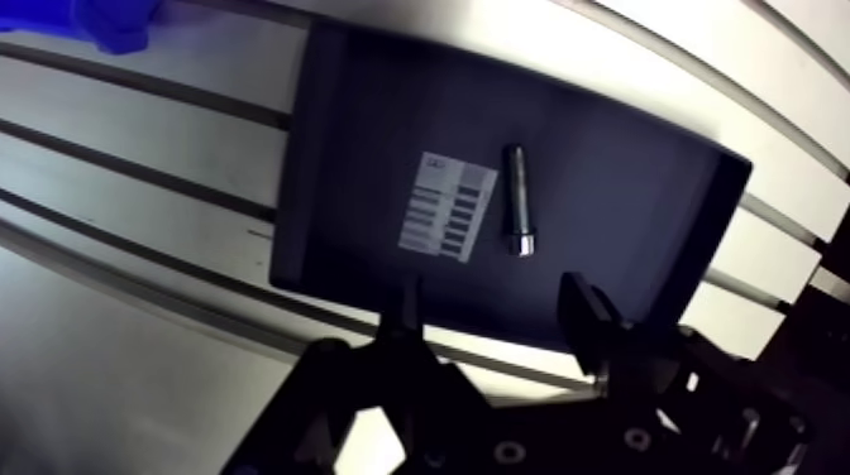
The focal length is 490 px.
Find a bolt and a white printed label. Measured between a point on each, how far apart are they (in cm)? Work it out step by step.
Bolt: at (517, 200), depth ≈ 21.7 cm
White printed label: at (444, 206), depth ≈ 23.0 cm
Offset in the image plane ≈ 3.3 cm
Depth offset = 23.0 - 21.7 = 1.3 cm
Distance = sqrt(offset in the image plane^2 + depth offset^2) = sqrt(3.3^2 + 1.3^2) = 3.5 cm
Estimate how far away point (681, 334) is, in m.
0.125
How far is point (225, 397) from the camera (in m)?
0.290
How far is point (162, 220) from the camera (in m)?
0.248
